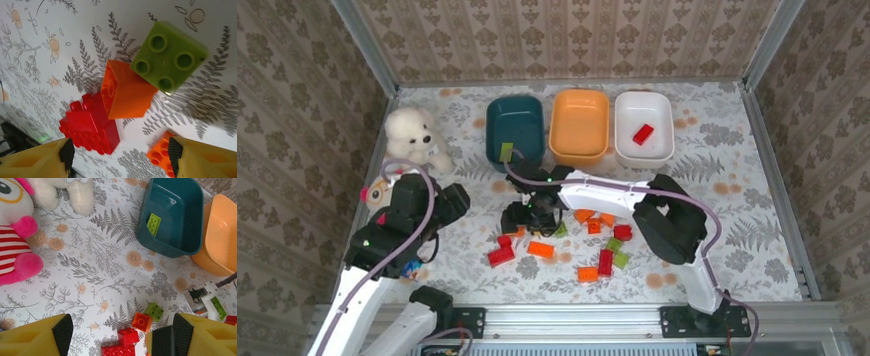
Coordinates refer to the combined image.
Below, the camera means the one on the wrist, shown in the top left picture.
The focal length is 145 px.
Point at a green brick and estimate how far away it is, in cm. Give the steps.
Location: (168, 55)
Edge pixels: (143, 42), (191, 73)
Span in pixels = √((191 - 143)² + (73 - 42)²) = 57 px
Real span ≈ 3.1 cm
Distance from the camera = focal length · real span / span in pixels = 145 · 3.1 / 57 = 7.9 cm
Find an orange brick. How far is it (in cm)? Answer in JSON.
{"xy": [127, 90], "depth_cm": 9.1}
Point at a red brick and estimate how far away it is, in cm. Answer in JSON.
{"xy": [91, 126], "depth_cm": 11.7}
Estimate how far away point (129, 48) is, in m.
0.108
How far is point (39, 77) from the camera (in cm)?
17.9
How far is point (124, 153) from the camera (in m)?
0.160
